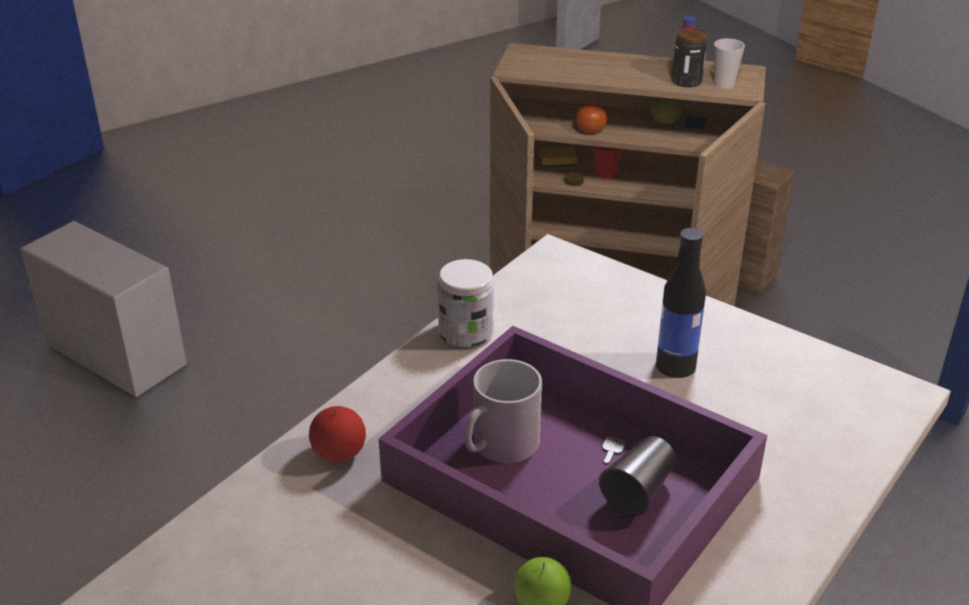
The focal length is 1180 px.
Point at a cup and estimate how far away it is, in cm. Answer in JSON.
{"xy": [644, 469], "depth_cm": 147.3}
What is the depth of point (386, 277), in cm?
351.9
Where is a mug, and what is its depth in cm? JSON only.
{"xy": [503, 420], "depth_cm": 153.5}
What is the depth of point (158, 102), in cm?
434.2
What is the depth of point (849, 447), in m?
1.609
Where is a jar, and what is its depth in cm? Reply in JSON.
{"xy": [465, 303], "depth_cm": 173.2}
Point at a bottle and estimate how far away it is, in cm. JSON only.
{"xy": [682, 311], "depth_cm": 165.9}
